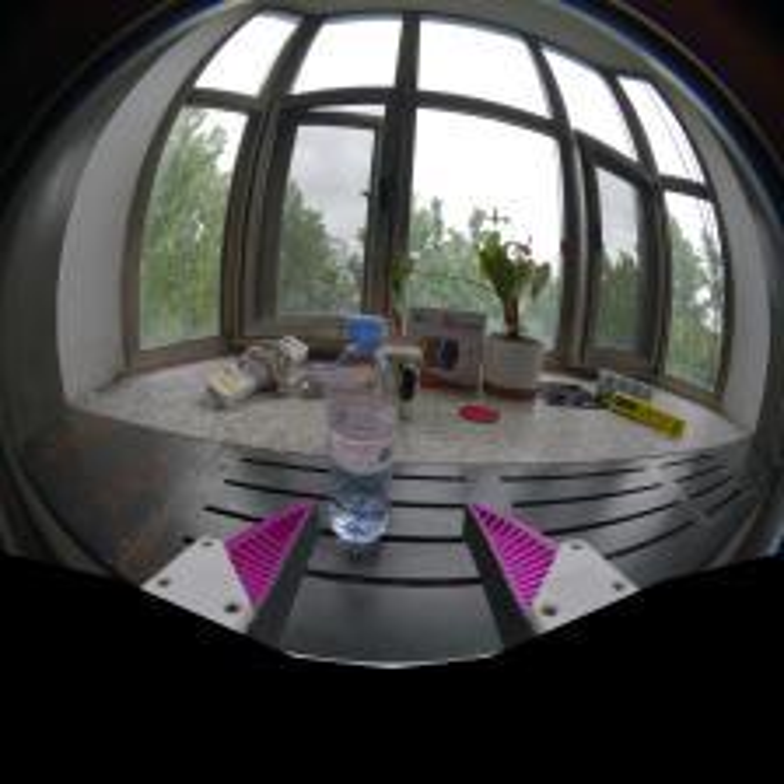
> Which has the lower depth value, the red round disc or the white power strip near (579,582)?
white power strip
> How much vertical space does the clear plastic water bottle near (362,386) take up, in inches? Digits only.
8.1
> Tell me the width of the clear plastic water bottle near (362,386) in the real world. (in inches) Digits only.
2.0
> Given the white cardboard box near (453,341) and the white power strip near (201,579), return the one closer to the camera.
white power strip
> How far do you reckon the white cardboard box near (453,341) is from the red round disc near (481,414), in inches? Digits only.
9.3
